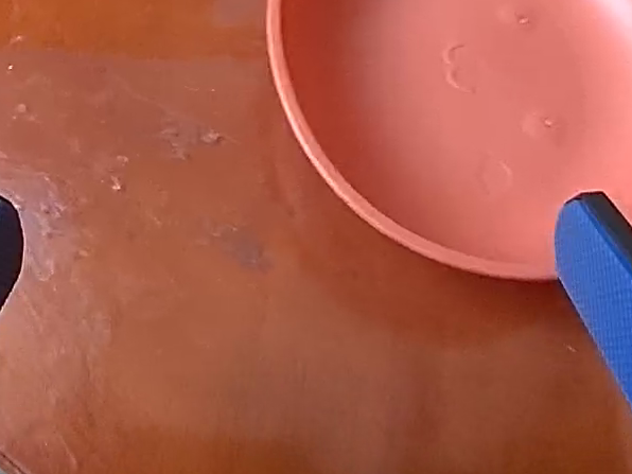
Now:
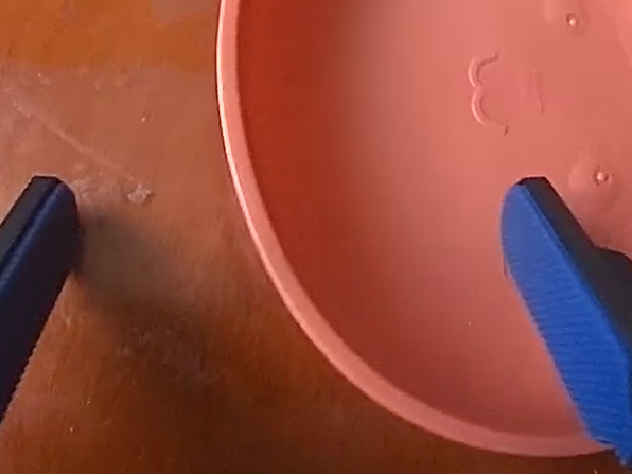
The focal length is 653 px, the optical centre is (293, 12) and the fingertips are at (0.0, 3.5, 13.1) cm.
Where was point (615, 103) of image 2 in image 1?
[558, 73]
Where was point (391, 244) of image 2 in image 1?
[391, 160]
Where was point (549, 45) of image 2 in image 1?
[505, 36]
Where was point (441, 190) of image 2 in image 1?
[430, 127]
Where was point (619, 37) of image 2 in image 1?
[561, 28]
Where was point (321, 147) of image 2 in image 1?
[338, 97]
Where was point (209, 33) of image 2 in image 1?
[256, 34]
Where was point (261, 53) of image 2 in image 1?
[294, 44]
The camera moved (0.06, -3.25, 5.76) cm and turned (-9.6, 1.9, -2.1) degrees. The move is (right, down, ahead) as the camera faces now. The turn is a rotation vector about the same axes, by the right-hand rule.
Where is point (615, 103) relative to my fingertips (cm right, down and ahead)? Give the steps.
In image 1: (558, 73)
Lens distortion: large, but it has little effect on this depth
With the camera's turn undone = (558, 73) rotated by (9.6, -1.9, 2.1) degrees = (532, -28)
Shift in y = -28 - 103 = -131 px
Pixels from centre = -28 - 12 = -40 px
Depth = (focal length * move down - pixels from centre * move ahead) / shift = (653 * (-3.25) - (-40) * 5.76) / (-131) = (-2122.25 - (-230.4)) / (-131) = -1891.85 / (-131) = 14.4 cm
Right of the camera ≈ 7.8 cm
Down from the camera ≈ 2.2 cm
From the fingertips = (right, down, depth) - fingertips = (7.8, 2.2, 14.4) - (0.0, 3.5, 13.1) = (7.8, -1.3, 1.3) cm
If I closed now, would that point be between the fingertips? no
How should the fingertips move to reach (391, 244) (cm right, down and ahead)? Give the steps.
In image 1: (391, 160)
Lens distortion: large, but it has little effect on this depth
With the camera's turn undone = (391, 160) rotated by (9.6, -1.9, 2.1) degrees = (364, 51)
Shift in y = 51 - 244 = -193 px
Pixels from centre = 51 - 12 = 39 px
Depth = (focal length * move down - pixels from centre * move ahead) / shift = (653 * (-3.25) - 39 * 5.76) / (-193) = (-2122.25 - 224.64) / (-193) = -2346.89 / (-193) = 12.2 cm
Right of the camera ≈ 1.9 cm
Down from the camera ≈ 4.5 cm
From the fingertips = (right, down, depth) - fingertips = (1.9, 4.5, 12.2) - (0.0, 3.5, 13.1) = (1.9, 1.0, -0.9) cm
If I closed now, would that point be between the fingertips? yes
